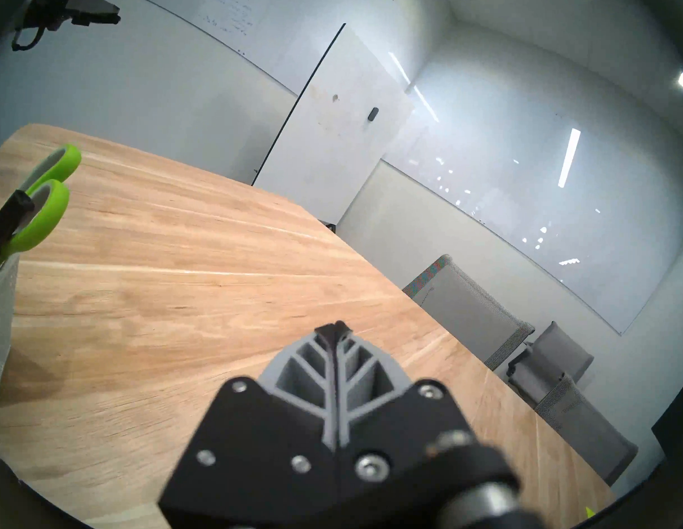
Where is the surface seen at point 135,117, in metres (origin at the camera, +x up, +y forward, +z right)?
(0.947, 1.491, -1.328)

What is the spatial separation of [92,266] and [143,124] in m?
1.87

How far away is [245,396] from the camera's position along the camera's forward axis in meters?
0.07

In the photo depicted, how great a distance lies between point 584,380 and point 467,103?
8.874 feet

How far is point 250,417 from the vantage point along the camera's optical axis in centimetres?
6.5

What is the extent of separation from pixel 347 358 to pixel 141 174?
26.06 inches

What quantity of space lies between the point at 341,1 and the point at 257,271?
2.43 m

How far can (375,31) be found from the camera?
214.4cm

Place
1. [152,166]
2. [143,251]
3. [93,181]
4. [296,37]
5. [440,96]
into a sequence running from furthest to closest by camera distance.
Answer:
[440,96], [296,37], [152,166], [93,181], [143,251]

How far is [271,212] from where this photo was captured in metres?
0.83

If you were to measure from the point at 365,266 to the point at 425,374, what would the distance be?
1.501ft

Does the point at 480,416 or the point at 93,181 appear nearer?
the point at 93,181

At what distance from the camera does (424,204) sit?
107.57 inches

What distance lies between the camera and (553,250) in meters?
2.08

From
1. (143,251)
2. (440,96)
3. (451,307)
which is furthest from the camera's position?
(440,96)

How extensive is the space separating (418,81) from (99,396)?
3.60 m

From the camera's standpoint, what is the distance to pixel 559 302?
6.662ft

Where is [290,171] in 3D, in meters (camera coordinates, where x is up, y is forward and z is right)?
(0.787, 2.243, -0.424)

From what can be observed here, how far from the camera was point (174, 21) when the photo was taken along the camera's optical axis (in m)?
1.25

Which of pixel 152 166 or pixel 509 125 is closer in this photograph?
pixel 152 166

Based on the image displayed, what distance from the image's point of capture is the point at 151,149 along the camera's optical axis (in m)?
1.69

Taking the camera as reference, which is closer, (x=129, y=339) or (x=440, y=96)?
(x=129, y=339)

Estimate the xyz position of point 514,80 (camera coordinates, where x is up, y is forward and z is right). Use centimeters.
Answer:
(176.1, 226.7, 167.9)
